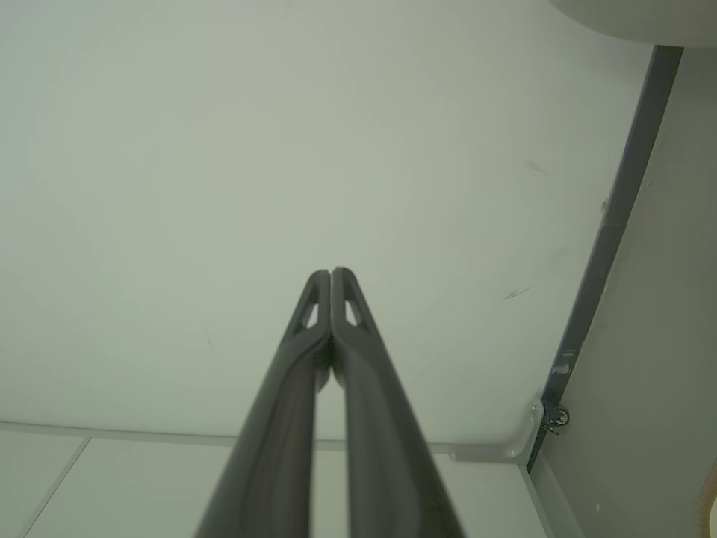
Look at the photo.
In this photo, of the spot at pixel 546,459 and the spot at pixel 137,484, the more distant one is the spot at pixel 546,459.
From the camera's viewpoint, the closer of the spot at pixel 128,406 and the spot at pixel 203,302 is the spot at pixel 203,302.
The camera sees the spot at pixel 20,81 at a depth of 58 cm.
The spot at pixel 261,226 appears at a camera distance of 75 cm.
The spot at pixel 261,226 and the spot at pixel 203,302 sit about 23 cm from each other.
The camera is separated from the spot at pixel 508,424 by 107 cm.
